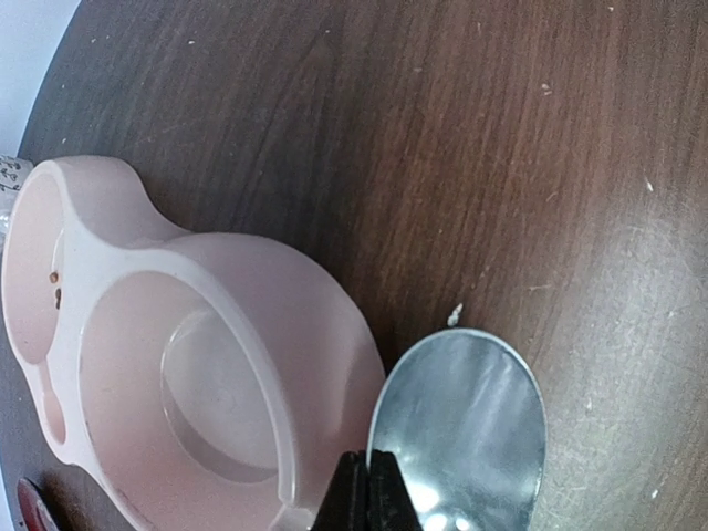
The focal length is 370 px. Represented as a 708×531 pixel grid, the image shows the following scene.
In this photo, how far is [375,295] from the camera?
0.147m

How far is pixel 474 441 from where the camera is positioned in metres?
0.112

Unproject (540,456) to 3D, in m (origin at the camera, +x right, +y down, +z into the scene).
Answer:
(0.067, 0.068, 0.120)

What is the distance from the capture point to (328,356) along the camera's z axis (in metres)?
0.114

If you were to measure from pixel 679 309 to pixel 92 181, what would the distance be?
11.08 inches

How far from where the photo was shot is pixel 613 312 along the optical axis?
117 mm

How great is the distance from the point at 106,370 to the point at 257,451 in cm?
8.4

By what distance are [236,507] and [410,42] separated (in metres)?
0.231

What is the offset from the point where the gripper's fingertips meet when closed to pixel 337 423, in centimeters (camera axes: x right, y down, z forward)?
(-0.9, -0.9, 1.2)

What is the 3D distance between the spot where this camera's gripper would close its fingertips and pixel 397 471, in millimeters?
16

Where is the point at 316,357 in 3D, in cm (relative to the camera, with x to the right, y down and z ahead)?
(-1.4, 2.5, 11.0)

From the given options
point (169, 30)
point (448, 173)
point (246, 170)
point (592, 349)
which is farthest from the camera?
point (169, 30)

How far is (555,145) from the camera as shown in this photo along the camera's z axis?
0.413ft

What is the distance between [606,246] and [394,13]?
0.142 m

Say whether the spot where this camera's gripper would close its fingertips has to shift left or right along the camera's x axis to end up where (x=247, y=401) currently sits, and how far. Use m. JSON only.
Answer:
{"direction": "left", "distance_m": 0.056}

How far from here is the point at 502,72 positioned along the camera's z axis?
0.438 feet

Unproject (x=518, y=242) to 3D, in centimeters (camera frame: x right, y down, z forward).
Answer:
(5.7, -1.3, 13.0)

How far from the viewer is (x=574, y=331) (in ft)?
0.399

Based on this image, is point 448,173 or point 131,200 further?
point 131,200

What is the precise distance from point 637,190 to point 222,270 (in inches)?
6.05

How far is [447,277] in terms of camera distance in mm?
138

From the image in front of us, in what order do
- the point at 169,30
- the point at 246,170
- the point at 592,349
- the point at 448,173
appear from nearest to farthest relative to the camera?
the point at 592,349, the point at 448,173, the point at 246,170, the point at 169,30

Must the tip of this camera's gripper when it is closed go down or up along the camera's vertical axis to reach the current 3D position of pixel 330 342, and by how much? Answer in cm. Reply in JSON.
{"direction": "up", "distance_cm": 3.2}

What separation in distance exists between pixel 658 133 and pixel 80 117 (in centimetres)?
40.1

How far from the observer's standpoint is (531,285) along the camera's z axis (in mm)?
128

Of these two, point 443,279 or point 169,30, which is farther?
point 169,30
